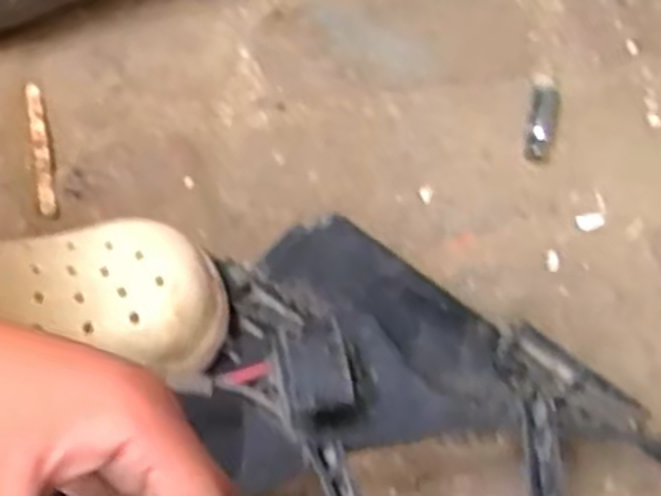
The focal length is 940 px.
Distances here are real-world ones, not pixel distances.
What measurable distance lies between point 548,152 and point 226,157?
219 millimetres

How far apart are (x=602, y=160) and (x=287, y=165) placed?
213mm

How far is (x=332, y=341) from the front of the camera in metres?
0.46

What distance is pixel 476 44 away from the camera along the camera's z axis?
67.8 cm

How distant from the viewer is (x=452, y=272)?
597mm

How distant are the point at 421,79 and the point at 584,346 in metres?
0.22

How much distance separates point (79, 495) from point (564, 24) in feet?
1.70

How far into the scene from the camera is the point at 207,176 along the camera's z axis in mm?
628

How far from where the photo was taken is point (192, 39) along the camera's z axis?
692mm

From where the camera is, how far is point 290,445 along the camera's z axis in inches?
18.46

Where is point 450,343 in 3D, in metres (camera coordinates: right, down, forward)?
(0.067, 0.053, 0.526)

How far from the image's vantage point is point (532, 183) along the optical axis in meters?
0.63

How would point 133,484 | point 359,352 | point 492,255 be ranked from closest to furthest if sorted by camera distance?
point 133,484 → point 359,352 → point 492,255

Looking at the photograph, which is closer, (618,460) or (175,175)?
(618,460)

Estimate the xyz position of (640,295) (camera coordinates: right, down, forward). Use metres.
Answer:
(0.190, 0.029, 0.575)

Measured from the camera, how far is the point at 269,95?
2.174 ft

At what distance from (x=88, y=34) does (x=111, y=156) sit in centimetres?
11.4

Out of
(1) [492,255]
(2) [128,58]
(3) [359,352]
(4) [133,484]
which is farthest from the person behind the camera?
(2) [128,58]

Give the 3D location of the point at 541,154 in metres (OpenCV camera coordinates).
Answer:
(0.143, -0.063, 0.635)

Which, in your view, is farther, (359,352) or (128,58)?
(128,58)

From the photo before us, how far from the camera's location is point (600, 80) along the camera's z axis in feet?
2.19

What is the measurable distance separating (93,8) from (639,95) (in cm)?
40.6

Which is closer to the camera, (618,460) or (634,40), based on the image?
(618,460)
